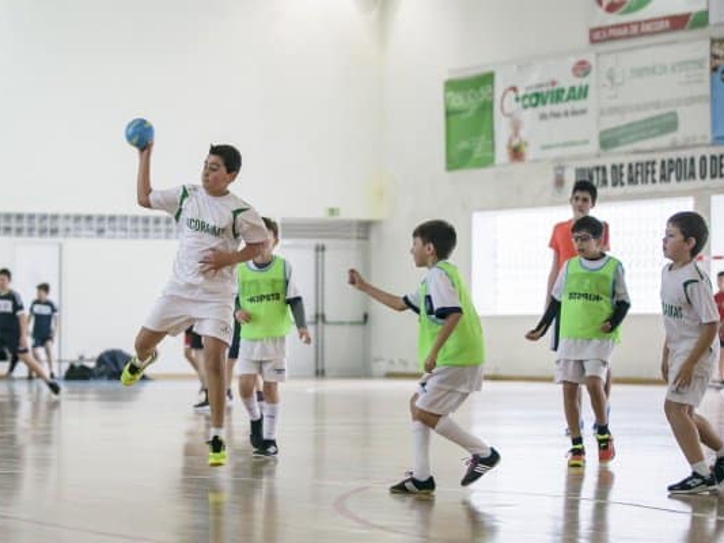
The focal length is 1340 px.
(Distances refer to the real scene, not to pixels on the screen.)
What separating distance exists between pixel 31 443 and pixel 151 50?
772 inches

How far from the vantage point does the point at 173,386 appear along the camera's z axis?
81.9 ft

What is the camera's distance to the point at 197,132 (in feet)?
98.1

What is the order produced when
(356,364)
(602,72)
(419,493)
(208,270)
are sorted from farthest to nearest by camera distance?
1. (356,364)
2. (602,72)
3. (208,270)
4. (419,493)

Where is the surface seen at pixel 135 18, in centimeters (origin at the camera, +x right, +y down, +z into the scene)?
(-499, -557, 2941)

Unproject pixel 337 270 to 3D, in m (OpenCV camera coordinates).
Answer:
(-0.58, -0.02, 31.96)

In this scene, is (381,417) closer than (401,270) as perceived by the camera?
Yes

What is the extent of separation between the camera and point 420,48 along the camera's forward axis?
30457mm

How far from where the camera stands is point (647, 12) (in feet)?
84.8

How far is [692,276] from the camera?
781 cm

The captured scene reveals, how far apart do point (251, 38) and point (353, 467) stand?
22.4 metres

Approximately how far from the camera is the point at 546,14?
27628 millimetres

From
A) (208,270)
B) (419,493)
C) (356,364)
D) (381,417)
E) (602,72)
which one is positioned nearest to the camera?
(419,493)

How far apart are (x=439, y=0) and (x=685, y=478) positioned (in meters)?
23.0

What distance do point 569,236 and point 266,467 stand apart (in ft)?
13.3

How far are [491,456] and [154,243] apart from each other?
22.7 metres

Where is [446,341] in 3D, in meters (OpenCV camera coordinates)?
(0.49, 0.40, 7.73)

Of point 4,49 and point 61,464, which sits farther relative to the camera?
point 4,49

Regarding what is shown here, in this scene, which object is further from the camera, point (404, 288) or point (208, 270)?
point (404, 288)

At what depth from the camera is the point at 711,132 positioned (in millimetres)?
24724

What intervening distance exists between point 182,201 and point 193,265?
0.46 m

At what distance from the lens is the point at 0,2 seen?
28.5 metres

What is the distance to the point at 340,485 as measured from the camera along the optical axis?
807 cm
